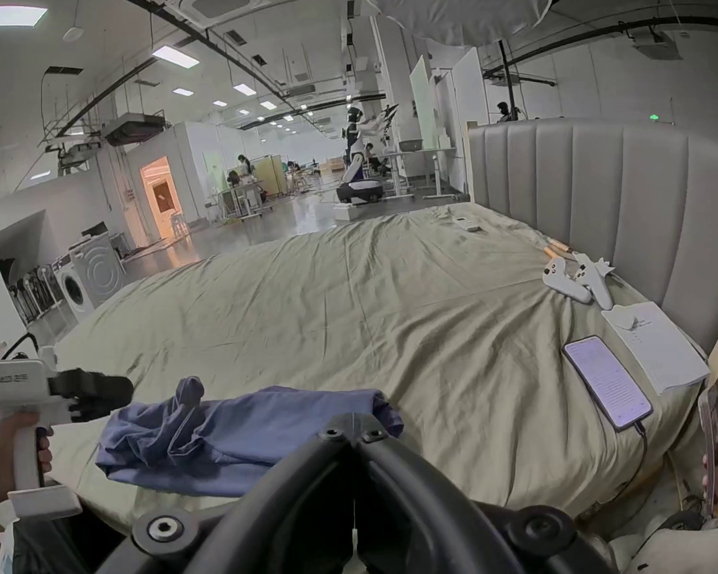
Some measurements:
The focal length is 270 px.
Of the spot at pixel [264, 124] and the spot at pixel [200, 373], the more distant from the viewpoint is the spot at pixel [264, 124].
Of the spot at pixel [287, 235] and the spot at pixel [324, 288], the more distant from the viewpoint is the spot at pixel [287, 235].
Of the spot at pixel [155, 271] and the spot at pixel [525, 133], the more distant from the viewpoint is the spot at pixel [155, 271].
